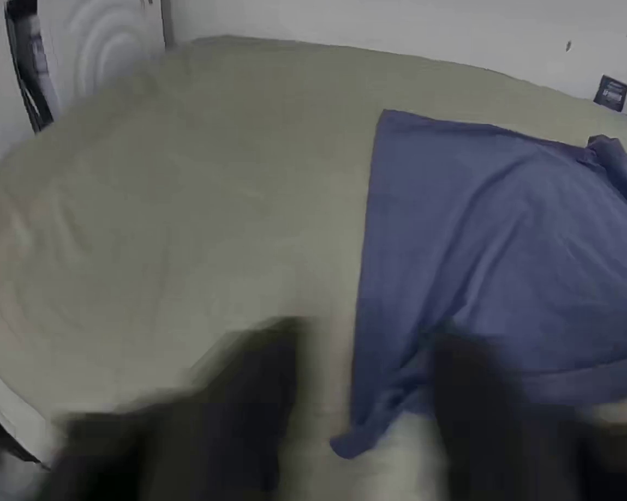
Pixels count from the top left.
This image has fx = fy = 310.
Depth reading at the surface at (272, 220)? 33.2 centimetres.
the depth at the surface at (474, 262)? 29.4 centimetres.
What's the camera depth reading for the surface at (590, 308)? 24.4 centimetres.
